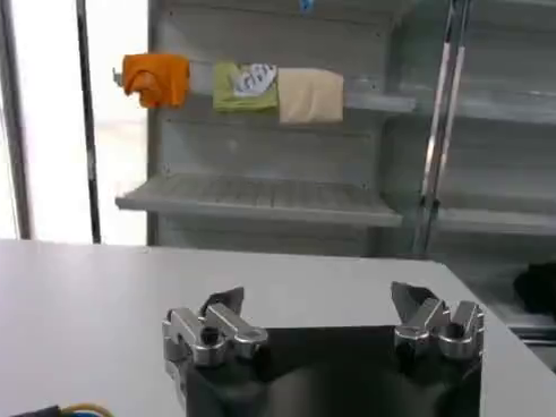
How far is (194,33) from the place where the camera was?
1.46 meters

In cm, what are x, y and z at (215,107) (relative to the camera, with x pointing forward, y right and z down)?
(110.9, -17.7, -29.2)

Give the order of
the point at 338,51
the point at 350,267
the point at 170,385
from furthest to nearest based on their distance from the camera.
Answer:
the point at 338,51
the point at 350,267
the point at 170,385

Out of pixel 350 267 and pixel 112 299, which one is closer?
pixel 112 299

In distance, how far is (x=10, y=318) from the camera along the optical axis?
440 millimetres

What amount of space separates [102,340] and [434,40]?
107.8 cm

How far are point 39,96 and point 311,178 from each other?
126.7 cm

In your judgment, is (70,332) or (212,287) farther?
(212,287)

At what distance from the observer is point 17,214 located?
1883mm

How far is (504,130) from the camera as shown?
1483mm

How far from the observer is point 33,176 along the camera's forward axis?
1.84 meters

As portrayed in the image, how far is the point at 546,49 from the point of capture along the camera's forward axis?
4.652 feet

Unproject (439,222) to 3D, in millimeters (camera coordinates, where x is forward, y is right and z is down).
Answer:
(1158, 519, 45)

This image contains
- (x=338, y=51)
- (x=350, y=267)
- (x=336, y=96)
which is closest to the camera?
(x=350, y=267)

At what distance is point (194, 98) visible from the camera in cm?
115.7

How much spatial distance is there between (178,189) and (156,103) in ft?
1.04

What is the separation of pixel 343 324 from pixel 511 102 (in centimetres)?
146.6

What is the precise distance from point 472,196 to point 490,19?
2.213ft

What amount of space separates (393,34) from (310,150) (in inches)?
21.14

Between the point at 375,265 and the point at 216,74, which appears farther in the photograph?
the point at 216,74

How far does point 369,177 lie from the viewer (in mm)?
1539

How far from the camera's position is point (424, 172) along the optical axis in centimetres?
105.4

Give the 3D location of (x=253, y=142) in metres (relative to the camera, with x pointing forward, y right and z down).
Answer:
(1.520, -0.096, -0.264)
